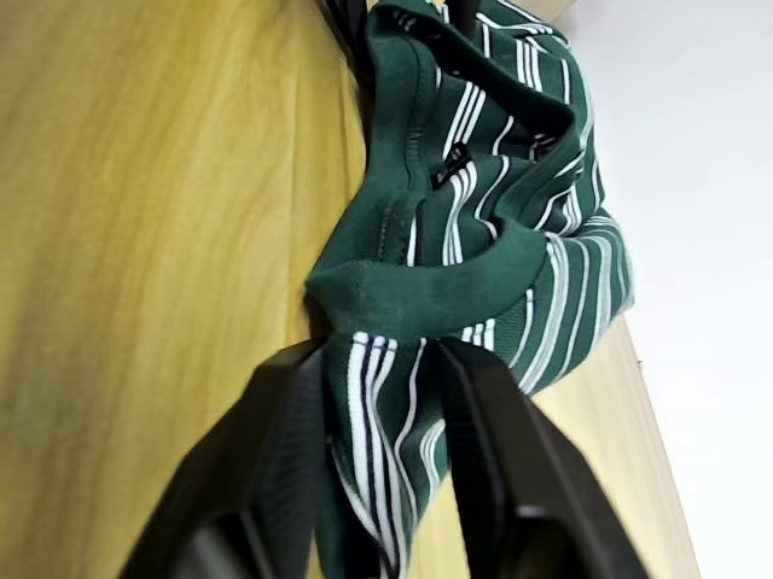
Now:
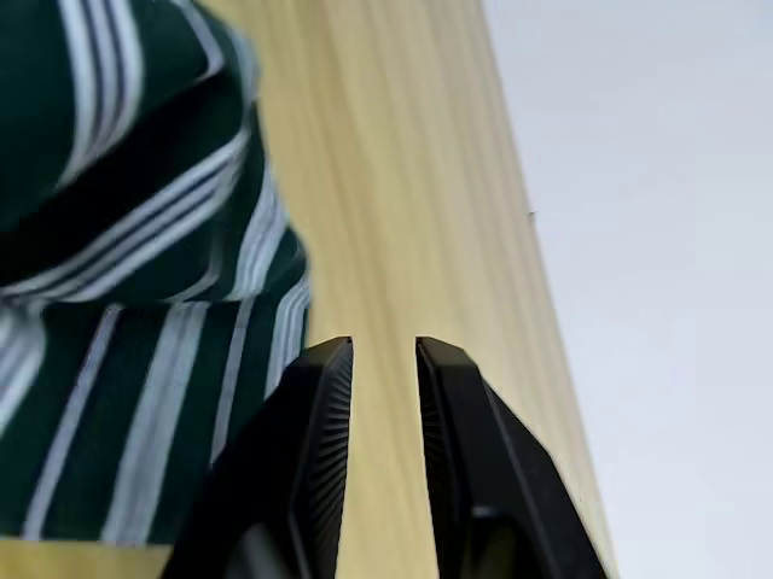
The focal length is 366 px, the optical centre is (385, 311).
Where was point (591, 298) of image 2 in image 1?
[728, 452]
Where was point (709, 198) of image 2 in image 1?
out of view
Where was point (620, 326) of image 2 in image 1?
[759, 481]
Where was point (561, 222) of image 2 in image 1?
[690, 379]
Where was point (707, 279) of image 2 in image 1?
out of view
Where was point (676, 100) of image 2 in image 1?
out of view
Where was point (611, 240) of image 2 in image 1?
[742, 400]
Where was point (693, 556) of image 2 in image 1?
out of view
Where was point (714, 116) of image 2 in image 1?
out of view
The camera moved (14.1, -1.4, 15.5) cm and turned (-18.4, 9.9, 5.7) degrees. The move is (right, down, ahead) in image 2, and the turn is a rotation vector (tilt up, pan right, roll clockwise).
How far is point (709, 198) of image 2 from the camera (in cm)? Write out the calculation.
Match in image 1: out of view, so can't triangulate
Depth by eye ≈ 44.7 cm
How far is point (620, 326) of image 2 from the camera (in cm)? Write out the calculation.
Match in image 1: (759, 481)
Lens distortion: too large to triangulate
Depth by eye ≈ 53.4 cm
